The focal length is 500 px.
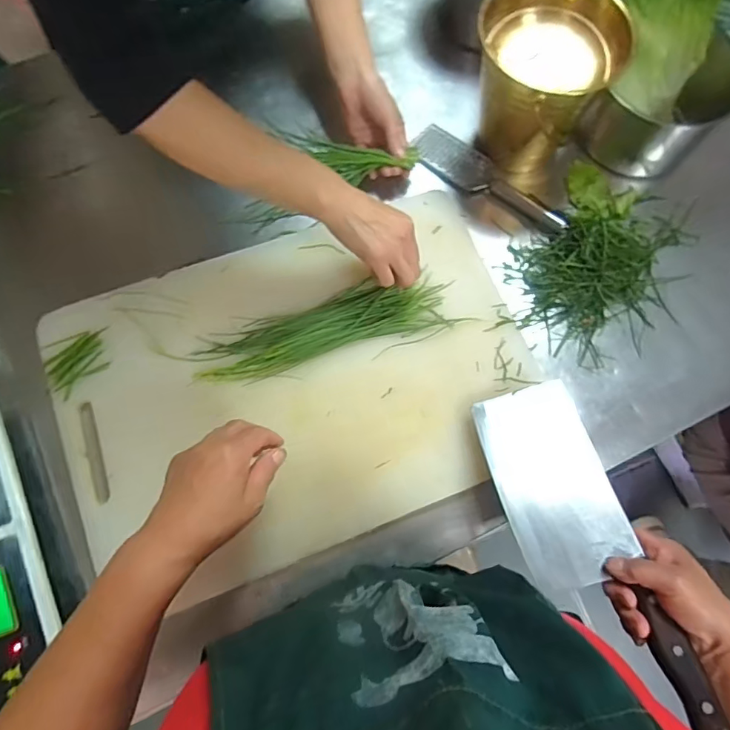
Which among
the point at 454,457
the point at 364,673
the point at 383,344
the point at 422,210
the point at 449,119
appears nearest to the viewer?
the point at 364,673

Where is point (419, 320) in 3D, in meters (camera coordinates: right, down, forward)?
(0.060, -0.046, 0.538)

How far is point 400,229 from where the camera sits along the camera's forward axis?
0.494 metres

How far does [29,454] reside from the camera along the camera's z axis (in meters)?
0.521

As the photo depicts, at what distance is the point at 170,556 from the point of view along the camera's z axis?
330 mm

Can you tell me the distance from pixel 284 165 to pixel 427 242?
187 mm

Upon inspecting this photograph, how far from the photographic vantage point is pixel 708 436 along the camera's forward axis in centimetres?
95.0

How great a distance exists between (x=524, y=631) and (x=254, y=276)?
0.438 metres

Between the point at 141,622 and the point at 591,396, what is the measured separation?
45.3cm

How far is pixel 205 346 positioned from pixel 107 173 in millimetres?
369

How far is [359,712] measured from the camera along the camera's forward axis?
223 millimetres

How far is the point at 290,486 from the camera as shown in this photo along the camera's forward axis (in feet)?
1.523

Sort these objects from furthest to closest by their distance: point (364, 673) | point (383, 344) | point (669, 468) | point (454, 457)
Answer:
point (669, 468), point (383, 344), point (454, 457), point (364, 673)

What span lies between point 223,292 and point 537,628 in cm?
44.4

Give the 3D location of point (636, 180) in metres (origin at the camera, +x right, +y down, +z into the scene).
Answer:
(0.348, -0.233, 0.634)

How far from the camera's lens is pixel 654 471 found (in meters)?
1.230

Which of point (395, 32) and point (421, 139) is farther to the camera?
point (395, 32)

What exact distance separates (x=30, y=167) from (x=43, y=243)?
0.098m

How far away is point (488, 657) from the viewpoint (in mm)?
234

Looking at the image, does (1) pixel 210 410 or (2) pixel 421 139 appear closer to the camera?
(1) pixel 210 410

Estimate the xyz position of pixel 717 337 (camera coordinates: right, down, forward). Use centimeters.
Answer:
(39.8, -3.0, 54.9)

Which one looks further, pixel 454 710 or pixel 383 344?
pixel 383 344

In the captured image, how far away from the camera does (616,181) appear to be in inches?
24.11
